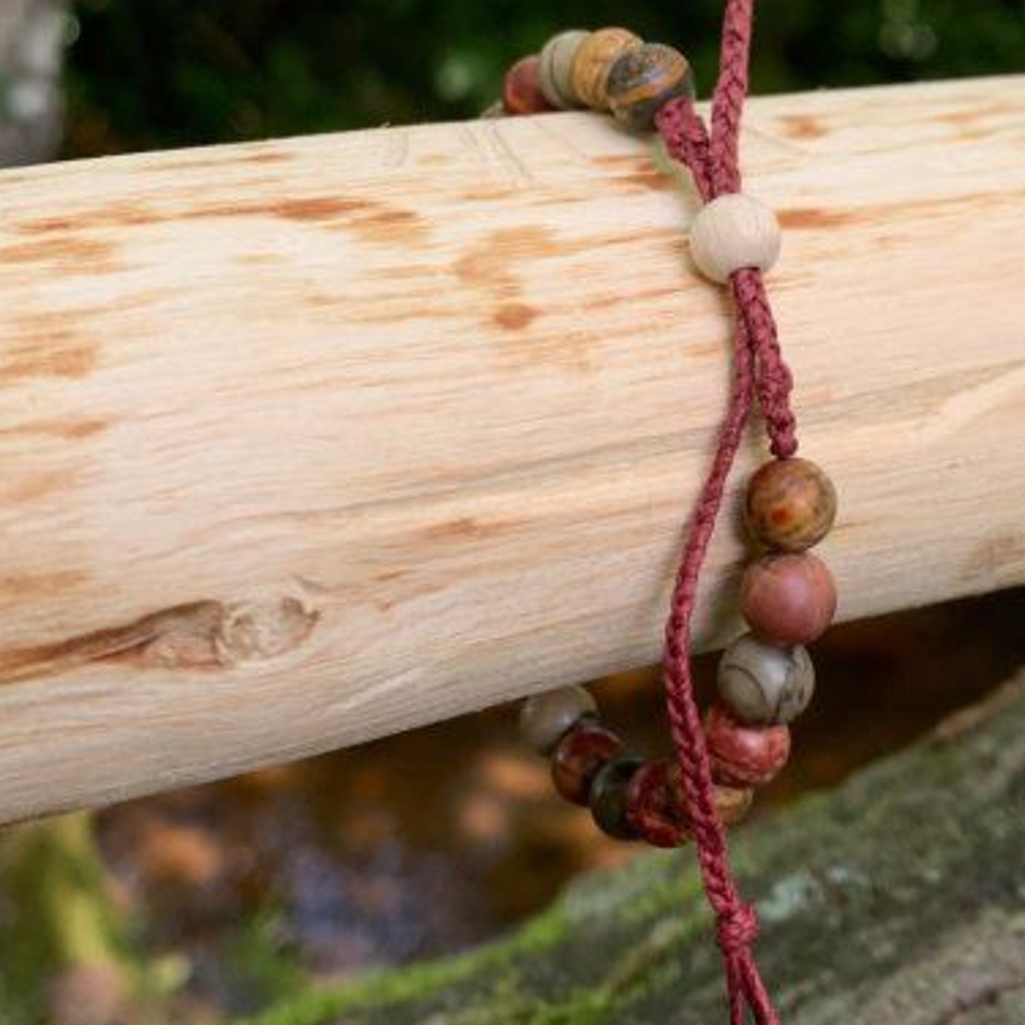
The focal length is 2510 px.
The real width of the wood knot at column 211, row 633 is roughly 0.6 cm.
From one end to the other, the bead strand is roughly 7.2 cm.
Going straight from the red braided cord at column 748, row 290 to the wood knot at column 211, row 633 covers 5.4 cm.
